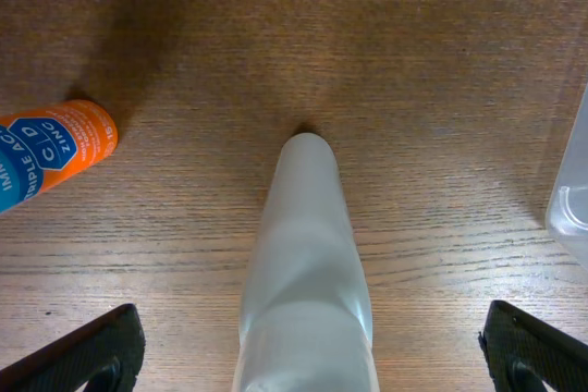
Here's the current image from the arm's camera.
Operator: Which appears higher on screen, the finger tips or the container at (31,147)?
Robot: the container at (31,147)
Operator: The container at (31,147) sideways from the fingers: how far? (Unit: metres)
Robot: 0.091 m to the left
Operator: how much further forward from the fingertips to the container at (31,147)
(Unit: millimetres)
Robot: 37 mm
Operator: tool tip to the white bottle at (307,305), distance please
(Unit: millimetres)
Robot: 24 mm
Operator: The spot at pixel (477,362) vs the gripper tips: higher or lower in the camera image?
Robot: lower
